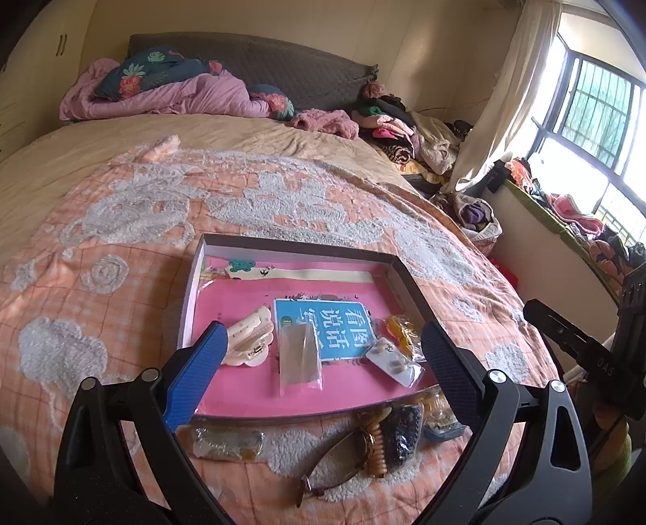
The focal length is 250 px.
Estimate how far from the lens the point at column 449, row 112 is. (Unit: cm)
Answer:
Around 183.8 cm.
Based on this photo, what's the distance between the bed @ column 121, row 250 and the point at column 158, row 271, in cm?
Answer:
Around 6.9 cm.
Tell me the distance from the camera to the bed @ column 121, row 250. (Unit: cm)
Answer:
Around 25.7 cm.
